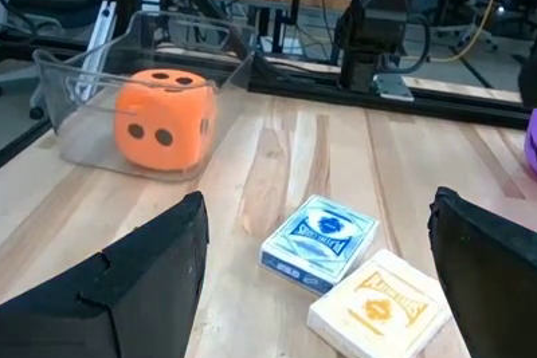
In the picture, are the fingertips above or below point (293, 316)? above
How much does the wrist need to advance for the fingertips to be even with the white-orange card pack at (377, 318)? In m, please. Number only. 0.132
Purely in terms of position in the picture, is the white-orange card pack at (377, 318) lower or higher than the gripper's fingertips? lower
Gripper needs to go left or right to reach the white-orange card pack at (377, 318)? right
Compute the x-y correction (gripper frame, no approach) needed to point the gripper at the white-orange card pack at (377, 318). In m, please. right: 0.050, down: 0.154
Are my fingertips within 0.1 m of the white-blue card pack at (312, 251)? nope
